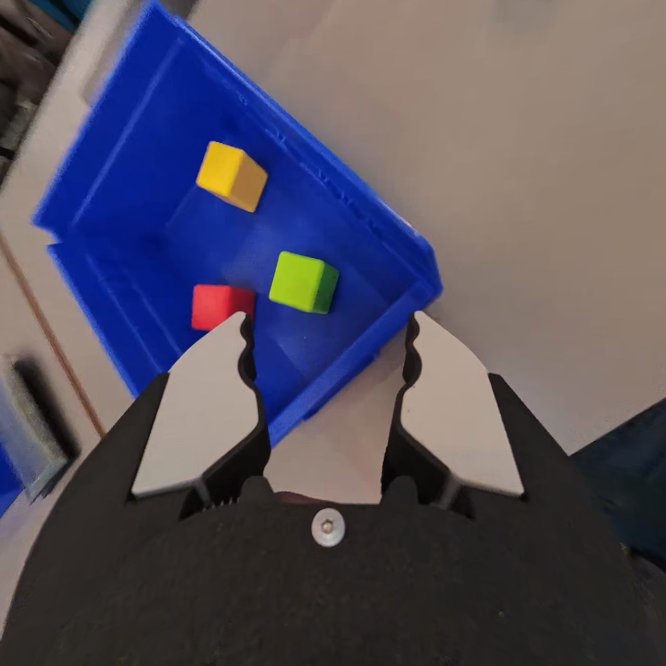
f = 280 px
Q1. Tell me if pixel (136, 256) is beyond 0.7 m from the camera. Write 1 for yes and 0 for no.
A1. 0

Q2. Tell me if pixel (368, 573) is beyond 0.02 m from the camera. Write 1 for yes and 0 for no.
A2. 1

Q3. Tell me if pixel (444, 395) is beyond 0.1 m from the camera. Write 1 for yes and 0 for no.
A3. 0

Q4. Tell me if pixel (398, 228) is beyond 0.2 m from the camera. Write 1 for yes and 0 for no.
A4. 0

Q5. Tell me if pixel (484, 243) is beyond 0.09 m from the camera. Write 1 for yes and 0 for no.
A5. 1

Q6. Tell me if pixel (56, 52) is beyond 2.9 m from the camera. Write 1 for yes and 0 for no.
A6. 0

